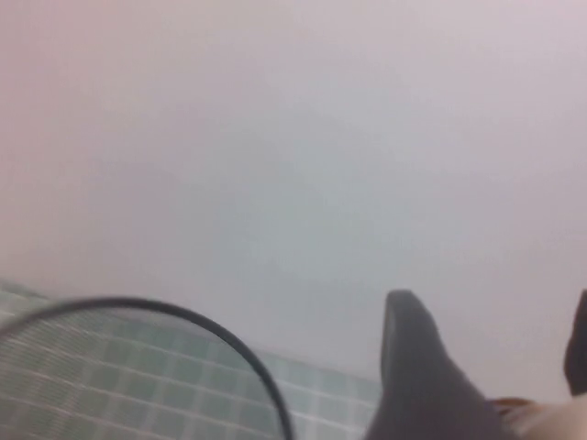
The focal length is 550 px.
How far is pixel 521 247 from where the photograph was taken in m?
0.586

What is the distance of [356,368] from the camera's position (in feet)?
2.426

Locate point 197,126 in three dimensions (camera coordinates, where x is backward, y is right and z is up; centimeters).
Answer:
(-55.5, -9.4, 10.5)

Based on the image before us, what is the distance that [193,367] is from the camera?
769 millimetres

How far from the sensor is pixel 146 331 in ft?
2.499

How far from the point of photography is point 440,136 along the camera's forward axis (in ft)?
1.708

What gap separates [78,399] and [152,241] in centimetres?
22.8

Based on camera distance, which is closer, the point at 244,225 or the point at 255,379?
the point at 244,225

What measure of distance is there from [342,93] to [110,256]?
355 millimetres

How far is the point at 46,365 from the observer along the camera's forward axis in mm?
739

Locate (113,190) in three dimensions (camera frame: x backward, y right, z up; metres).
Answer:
(-0.621, -0.198, 0.046)

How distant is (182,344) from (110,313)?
4.09 inches

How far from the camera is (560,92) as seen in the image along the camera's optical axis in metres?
0.476

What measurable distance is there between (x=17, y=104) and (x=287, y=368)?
1.545 feet

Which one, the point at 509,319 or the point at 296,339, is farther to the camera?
the point at 296,339

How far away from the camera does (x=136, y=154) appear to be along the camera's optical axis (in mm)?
587

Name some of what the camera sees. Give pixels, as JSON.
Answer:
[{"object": "squat brown-tinted bottle", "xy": [541, 422]}]
